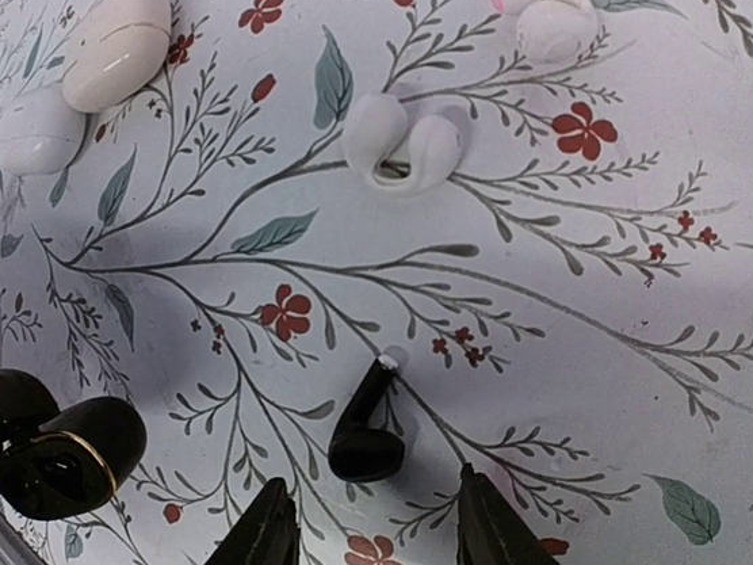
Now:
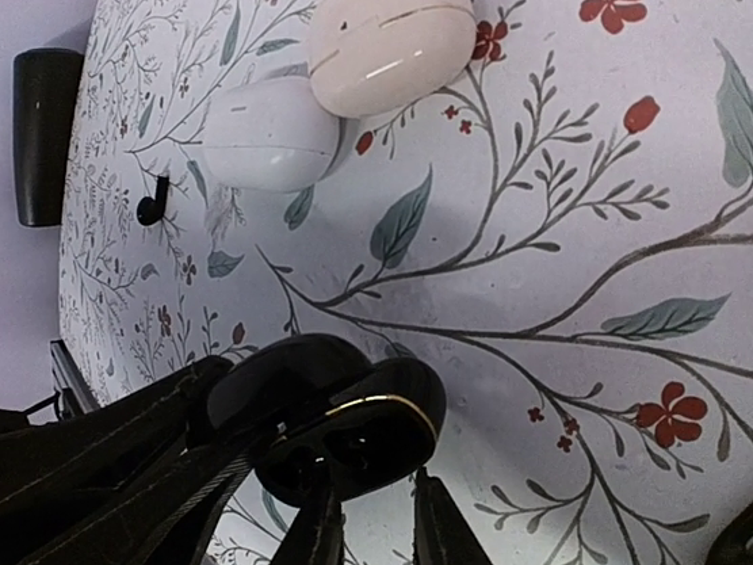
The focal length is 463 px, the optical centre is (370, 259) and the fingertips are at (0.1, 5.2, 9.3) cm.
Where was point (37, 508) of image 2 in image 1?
out of view
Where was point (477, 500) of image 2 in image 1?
[170, 409]
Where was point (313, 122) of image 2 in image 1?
[62, 116]
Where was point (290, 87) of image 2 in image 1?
[52, 90]
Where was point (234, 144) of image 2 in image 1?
[12, 136]
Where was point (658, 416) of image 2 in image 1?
[276, 314]
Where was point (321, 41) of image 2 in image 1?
[69, 54]
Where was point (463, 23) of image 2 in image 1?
[155, 36]
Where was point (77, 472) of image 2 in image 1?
out of view
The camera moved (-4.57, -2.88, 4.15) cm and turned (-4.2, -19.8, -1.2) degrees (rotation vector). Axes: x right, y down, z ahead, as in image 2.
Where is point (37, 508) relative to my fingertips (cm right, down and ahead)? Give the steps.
Same point in image 1: out of view, so can't triangulate
Estimated depth ≈ 7.9 cm
Right of the camera ≈ -7.9 cm
Down from the camera ≈ 5.9 cm
Offset = (right, down, depth) - fingertips = (-7.9, 5.9, 7.9) - (0.1, 5.2, 9.3) = (-8.0, 0.7, -1.4) cm
Between the fingers? no
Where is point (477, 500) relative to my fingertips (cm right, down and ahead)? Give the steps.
Same point in image 1: (170, 409)
Lens distortion: significant, but it mostly cancels in the depth
Corrected for the turn = (170, 409) rotated by (4.2, 19.8, 1.2) degrees = (341, 359)
Shift in y = 359 - 500 = -141 px
Pixels from centre = 359 - 259 = 100 px
Depth = (focal length · move down - pixels from centre · move ahead) / shift = (463 · (-2.88) - 100 · 4.15) / (-141) = (-1333.44 - 415) / (-141) = -1748.44 / (-141) = 12.4 cm
Right of the camera ≈ 3.2 cm
Down from the camera ≈ 7.3 cm
Offset = (right, down, depth) - fingertips = (3.2, 7.3, 12.4) - (0.1, 5.2, 9.3) = (3.1, 2.1, 3.1) cm
Between the fingers? no
